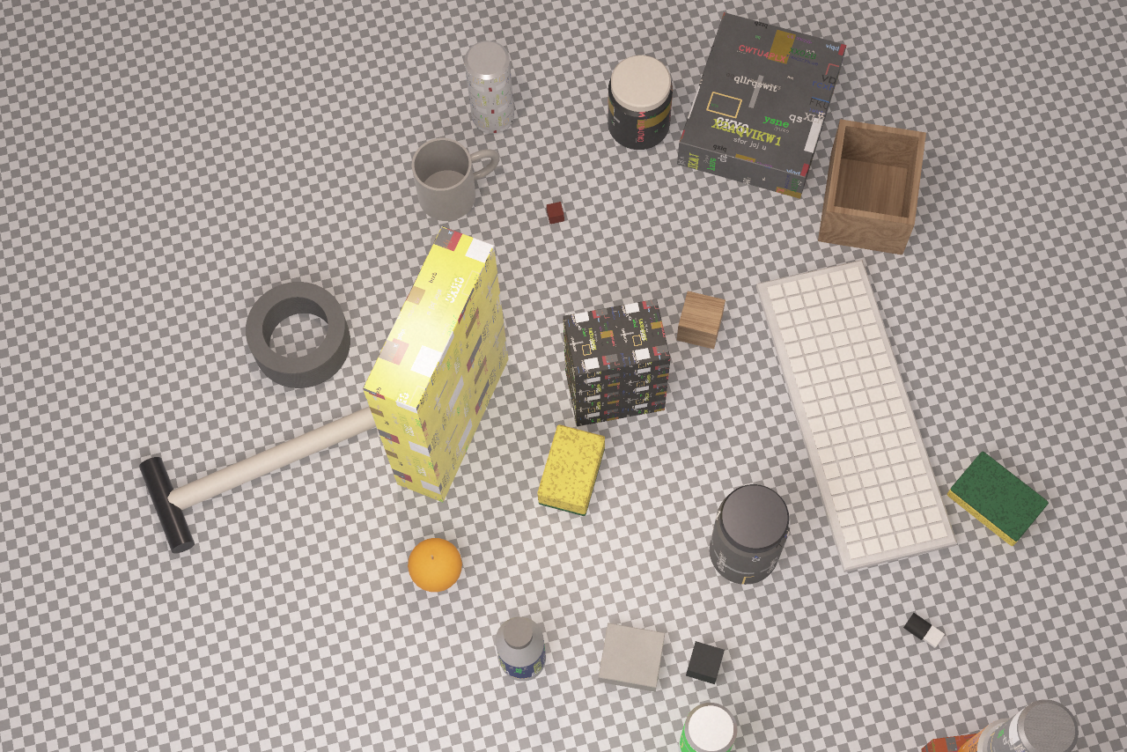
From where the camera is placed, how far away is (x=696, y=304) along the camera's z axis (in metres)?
1.94

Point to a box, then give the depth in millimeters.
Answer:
(439,364), 1639 millimeters

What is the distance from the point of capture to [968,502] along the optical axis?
1.86 meters

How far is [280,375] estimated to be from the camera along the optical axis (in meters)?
1.92

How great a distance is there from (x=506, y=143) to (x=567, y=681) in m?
0.67

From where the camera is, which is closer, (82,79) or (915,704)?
(915,704)

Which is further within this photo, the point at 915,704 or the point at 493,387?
the point at 493,387

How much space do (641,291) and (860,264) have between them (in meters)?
0.26

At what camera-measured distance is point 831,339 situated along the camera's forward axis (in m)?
1.95

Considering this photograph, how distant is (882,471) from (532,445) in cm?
39.8

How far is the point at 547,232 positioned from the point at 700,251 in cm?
18.6

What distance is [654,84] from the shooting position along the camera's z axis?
1.98 metres

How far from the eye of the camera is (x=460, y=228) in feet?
6.65

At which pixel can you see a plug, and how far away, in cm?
[924, 630], 182.5 cm

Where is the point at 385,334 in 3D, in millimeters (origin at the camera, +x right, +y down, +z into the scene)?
(-211, -49, 1979)

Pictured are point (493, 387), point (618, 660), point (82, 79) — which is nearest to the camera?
point (618, 660)

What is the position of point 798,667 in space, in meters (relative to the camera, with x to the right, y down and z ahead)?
(0.256, 0.317, 1.828)

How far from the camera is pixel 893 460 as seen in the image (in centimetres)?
189.4

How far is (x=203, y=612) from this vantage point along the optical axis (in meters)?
1.86
